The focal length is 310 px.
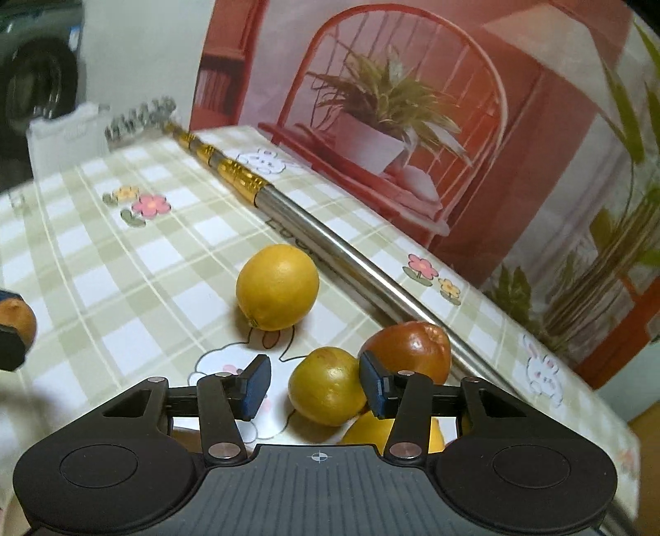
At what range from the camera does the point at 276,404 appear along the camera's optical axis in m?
0.192

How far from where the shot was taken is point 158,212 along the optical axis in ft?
0.921

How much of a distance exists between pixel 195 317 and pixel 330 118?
51.6 centimetres

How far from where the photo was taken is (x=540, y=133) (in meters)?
0.363

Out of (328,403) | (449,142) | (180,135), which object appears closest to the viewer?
(328,403)

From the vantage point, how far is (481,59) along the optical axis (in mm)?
351

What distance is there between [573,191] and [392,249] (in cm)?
36.2

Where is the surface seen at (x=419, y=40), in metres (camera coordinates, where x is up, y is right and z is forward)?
(0.430, 0.174, 0.386)

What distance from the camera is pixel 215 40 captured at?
56.9 cm

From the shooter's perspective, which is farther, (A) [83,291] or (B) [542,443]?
(A) [83,291]

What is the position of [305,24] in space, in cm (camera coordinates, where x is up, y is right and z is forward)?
(54.0, -2.8, 46.1)

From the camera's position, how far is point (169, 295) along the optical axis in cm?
22.3

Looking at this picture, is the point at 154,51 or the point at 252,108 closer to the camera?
the point at 252,108

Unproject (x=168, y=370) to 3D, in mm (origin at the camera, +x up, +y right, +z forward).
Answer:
(-55, -100, 183)

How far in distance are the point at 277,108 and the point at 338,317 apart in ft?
1.840

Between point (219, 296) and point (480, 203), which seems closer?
point (219, 296)

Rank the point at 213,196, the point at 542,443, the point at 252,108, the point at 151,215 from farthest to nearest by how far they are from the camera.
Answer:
the point at 252,108 > the point at 213,196 > the point at 151,215 > the point at 542,443

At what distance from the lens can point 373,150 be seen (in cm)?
55.0

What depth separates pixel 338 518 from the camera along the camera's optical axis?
0.040m

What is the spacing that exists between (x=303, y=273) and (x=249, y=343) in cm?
6.4

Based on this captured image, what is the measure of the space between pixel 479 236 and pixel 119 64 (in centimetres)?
143.8

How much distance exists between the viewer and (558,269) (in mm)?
448

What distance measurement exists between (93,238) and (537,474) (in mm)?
329
